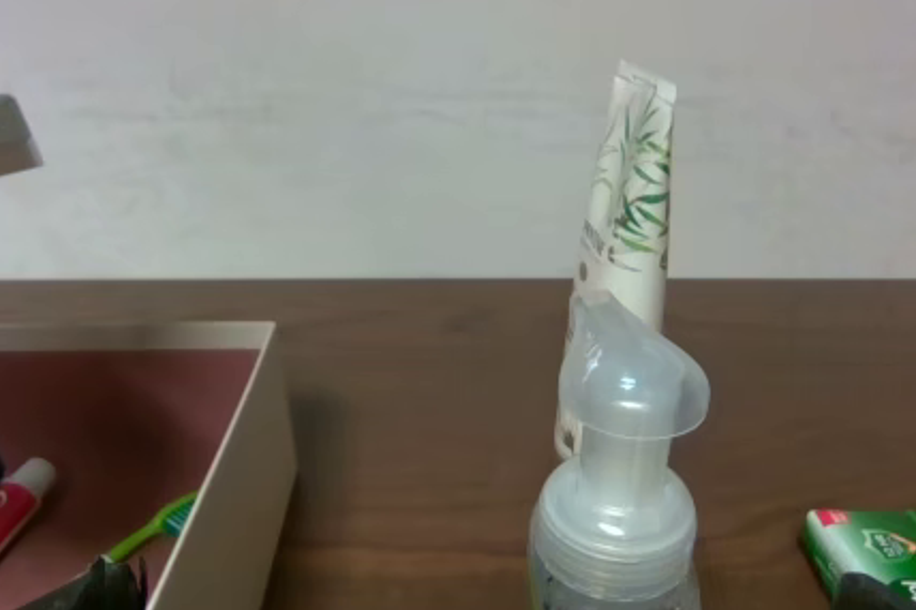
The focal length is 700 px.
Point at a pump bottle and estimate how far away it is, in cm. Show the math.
Position in the image: (617, 568)
Edge pixels: (531, 523), (696, 528)
Apparent size = sqrt((696 - 531)^2 + (528 - 523)^2) = 165 px
Actual size: about 4.1 cm
Depth = focal length * actual size / apparent size = 700 * 4.1 / 165 = 17.4 cm
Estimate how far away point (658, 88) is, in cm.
25.5
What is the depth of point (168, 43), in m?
0.515
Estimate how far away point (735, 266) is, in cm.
61.9
